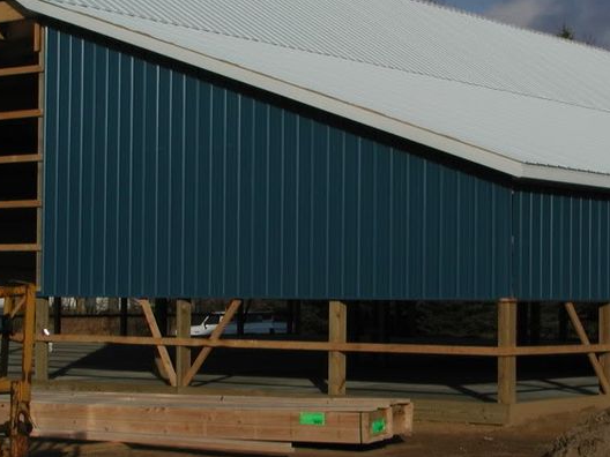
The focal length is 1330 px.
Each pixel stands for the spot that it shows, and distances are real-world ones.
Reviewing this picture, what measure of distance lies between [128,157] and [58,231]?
167cm

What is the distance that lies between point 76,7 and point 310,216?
5.05m

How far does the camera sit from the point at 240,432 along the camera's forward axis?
17202 mm

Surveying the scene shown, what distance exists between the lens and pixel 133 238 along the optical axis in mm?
21312

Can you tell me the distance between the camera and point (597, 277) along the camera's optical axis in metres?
20.2

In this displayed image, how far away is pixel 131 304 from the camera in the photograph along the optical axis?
63.8 metres

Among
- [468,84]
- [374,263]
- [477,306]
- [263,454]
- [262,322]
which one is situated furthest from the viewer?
[262,322]

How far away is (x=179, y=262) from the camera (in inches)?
827

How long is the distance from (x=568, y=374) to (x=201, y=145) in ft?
30.7

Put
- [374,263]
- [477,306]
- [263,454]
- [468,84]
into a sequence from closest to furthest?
[263,454] → [374,263] → [468,84] → [477,306]

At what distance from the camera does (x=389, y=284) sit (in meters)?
19.4

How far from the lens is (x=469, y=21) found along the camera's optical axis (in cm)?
3449

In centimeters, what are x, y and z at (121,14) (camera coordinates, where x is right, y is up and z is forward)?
(-302, 354, 2229)

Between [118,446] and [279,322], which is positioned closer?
[118,446]

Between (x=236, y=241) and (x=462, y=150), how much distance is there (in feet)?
13.8

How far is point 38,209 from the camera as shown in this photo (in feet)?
71.5

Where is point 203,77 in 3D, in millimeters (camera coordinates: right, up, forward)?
(-1554, 2323, 20695)

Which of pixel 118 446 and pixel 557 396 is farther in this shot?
pixel 557 396

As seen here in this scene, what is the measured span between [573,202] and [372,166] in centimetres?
304

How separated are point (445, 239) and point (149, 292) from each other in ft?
16.5

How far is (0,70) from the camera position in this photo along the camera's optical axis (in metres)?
21.8

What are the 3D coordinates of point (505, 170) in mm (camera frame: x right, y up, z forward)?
(2699, 787, 17836)

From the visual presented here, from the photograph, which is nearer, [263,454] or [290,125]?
[263,454]
